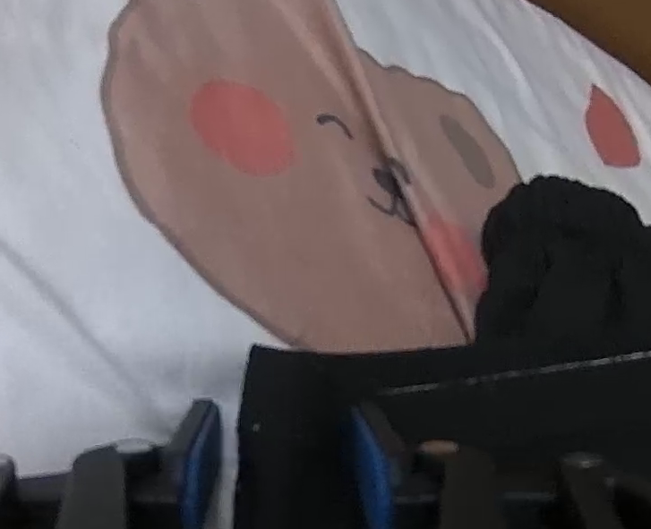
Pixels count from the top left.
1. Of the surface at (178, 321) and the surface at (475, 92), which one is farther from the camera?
The surface at (475, 92).
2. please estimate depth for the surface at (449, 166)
Approx. 10.7 inches.
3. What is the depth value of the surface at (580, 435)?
Approx. 7.0 inches.
